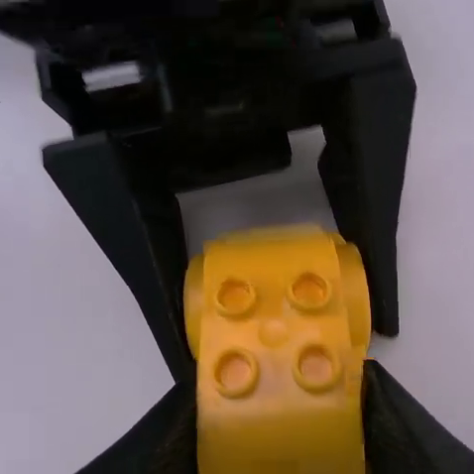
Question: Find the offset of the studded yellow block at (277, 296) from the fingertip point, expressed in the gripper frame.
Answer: 0.002 metres to the left, 0.023 metres up and 0.003 metres forward

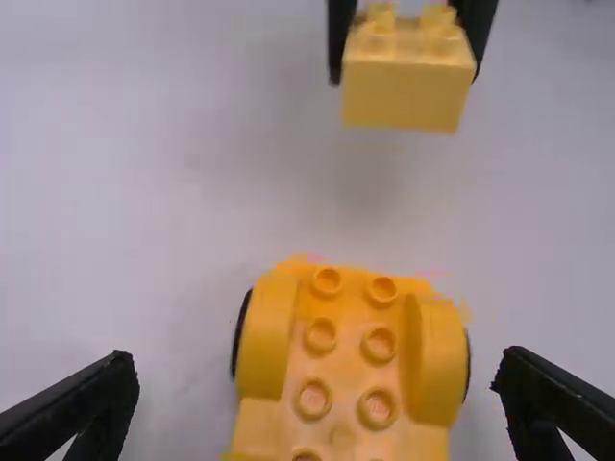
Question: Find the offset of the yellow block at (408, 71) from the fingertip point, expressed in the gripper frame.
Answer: 0.022 metres to the right, 0.068 metres up and 0.030 metres forward

